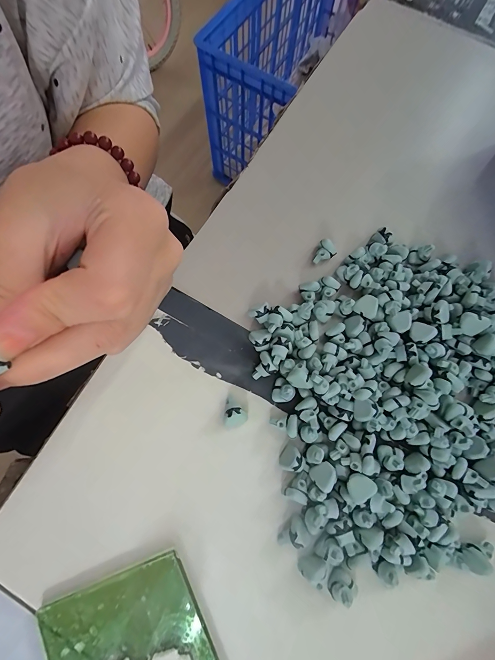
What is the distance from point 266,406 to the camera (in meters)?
0.158

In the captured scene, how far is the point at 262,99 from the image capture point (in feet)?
2.355

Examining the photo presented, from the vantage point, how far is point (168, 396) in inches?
6.36

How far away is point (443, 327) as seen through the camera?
6.12 inches

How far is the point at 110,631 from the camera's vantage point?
0.130m

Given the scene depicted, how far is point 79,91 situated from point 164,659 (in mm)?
326

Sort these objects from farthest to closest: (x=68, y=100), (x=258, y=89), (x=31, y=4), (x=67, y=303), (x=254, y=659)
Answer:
(x=258, y=89) → (x=68, y=100) → (x=31, y=4) → (x=254, y=659) → (x=67, y=303)

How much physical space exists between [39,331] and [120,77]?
9.64 inches

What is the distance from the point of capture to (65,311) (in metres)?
0.089

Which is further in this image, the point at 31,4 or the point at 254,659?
the point at 31,4

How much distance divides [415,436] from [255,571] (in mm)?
99

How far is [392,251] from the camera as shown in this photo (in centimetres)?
17.1

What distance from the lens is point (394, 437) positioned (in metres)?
0.148

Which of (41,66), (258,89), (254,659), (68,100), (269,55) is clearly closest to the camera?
(254,659)

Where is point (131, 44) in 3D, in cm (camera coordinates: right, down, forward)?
(-9.0, -22.2, 23.2)

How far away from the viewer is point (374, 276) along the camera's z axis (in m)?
0.166

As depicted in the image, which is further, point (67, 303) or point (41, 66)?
point (41, 66)

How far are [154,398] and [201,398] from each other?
2.6 centimetres

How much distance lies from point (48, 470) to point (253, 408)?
0.350 ft

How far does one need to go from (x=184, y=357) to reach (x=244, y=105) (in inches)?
33.64

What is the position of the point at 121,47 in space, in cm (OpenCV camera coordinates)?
(-9.7, -21.7, 23.0)

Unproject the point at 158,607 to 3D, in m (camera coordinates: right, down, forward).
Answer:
(-0.039, 0.122, 0.131)

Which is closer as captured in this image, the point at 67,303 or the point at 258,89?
the point at 67,303
